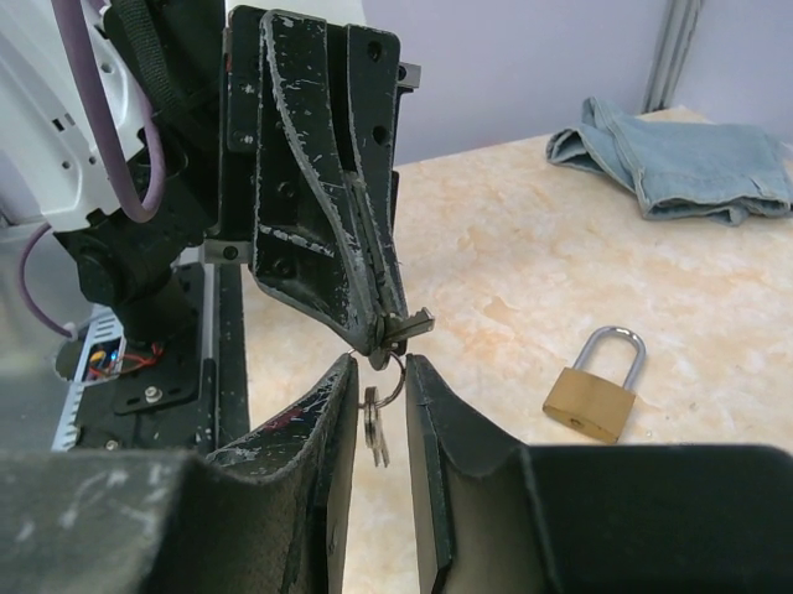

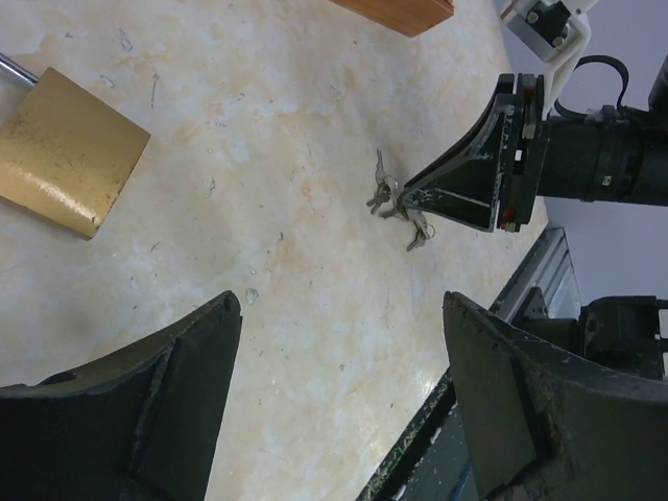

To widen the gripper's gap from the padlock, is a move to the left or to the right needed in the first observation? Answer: Left
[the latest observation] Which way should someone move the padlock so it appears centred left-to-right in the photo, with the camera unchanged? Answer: Right
